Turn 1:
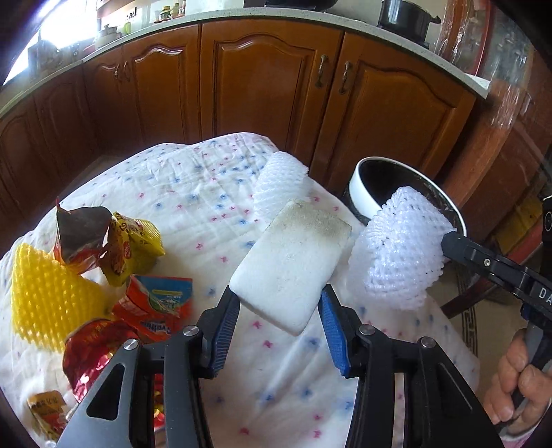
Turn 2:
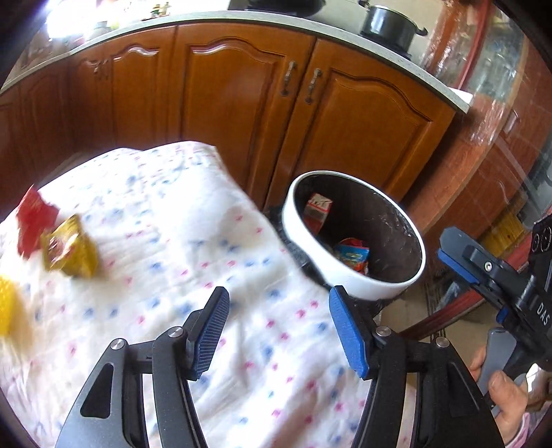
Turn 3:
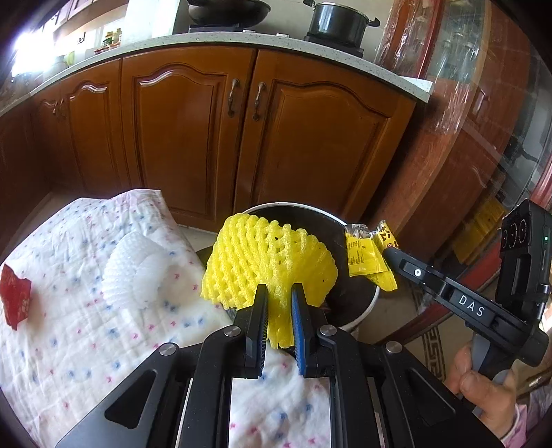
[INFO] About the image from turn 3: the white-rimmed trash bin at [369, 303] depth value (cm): 22.1
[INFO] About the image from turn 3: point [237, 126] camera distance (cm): 54.0
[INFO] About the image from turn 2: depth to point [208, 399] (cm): 11.7
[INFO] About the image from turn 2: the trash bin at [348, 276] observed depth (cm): 18.4
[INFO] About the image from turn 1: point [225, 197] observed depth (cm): 24.6
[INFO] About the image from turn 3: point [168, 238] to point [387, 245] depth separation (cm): 8.6
